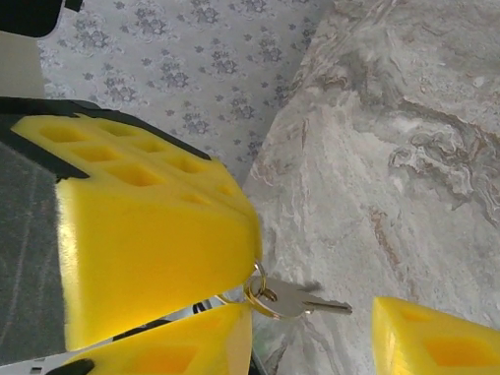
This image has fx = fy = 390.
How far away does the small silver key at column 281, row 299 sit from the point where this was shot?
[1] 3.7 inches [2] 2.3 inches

[1] 3.7 inches

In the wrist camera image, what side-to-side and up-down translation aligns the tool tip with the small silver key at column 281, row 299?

0.3 inches left, then 0.2 inches up

